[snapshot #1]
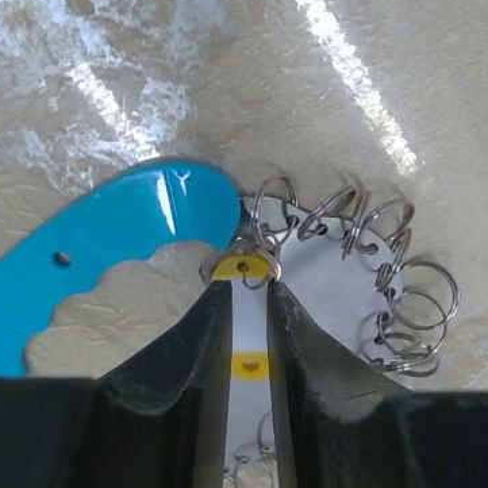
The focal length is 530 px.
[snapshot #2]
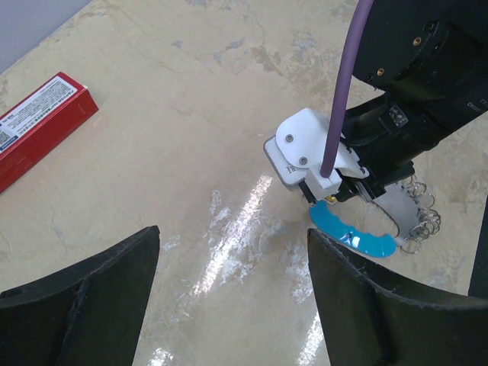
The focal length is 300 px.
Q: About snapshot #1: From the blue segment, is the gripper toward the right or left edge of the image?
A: Right
